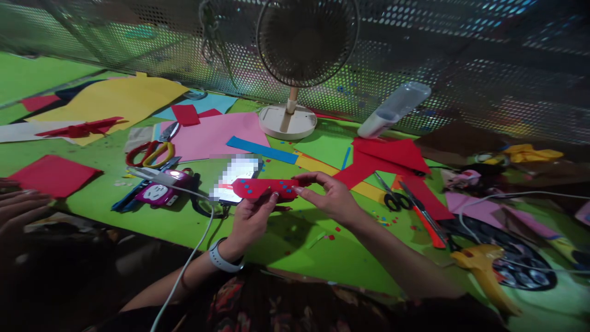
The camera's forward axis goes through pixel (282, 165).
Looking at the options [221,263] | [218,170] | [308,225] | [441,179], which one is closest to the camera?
[221,263]

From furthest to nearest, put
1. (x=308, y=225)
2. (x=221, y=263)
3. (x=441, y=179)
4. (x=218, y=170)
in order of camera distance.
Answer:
(x=441, y=179) → (x=218, y=170) → (x=308, y=225) → (x=221, y=263)

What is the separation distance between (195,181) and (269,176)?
17.7 cm

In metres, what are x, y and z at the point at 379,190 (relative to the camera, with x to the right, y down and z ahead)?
(0.250, 0.085, 0.377)

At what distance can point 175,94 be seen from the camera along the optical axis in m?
0.507

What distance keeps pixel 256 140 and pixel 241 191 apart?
0.262m

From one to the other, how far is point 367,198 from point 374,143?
237 millimetres

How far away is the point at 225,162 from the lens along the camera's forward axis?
387 millimetres

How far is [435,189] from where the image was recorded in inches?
15.91

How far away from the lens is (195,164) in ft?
1.230

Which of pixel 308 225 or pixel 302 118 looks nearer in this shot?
pixel 308 225

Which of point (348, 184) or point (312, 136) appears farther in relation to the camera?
point (312, 136)

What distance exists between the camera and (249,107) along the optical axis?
0.528 m

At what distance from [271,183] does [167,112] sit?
504mm

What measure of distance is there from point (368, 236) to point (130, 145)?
1.986ft

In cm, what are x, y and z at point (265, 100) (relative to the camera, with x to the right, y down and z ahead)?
(-6.8, -32.6, 54.6)

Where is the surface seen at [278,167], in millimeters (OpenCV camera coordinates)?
(-13, 6, 394)

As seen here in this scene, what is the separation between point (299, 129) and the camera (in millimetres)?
437

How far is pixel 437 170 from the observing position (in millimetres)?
449

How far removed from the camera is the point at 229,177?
0.365m

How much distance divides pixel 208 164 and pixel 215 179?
59 mm

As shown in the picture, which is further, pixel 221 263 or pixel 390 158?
pixel 390 158

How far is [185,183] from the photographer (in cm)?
33.5
